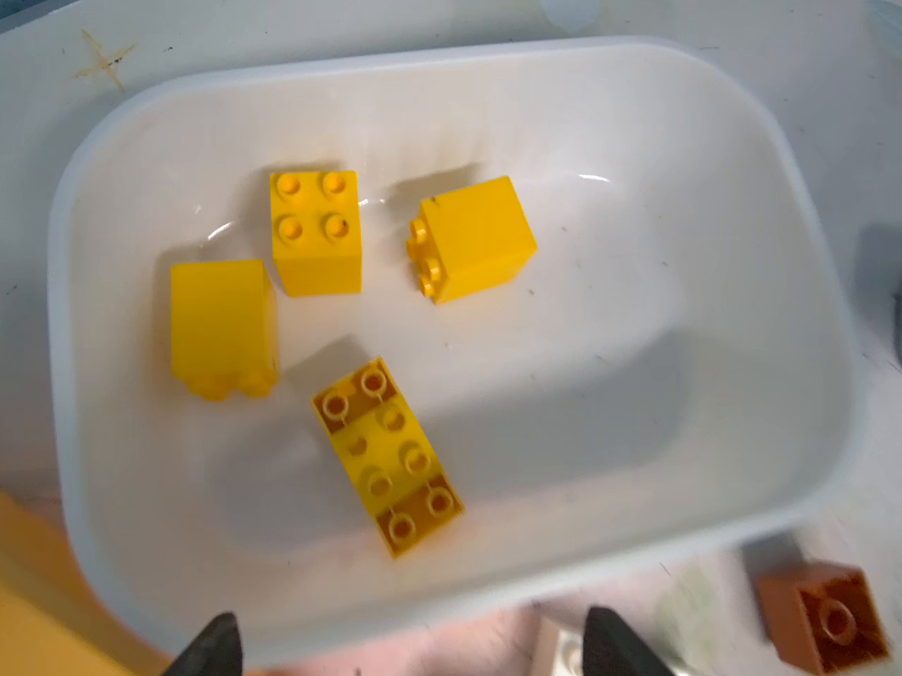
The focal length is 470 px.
The in-plane displacement between the gripper axis and the white tub at (483,55) amounts to 2.7 cm right and 10.0 cm up.
The range from the camera to the white tub at (483,55) is 16.6 cm.
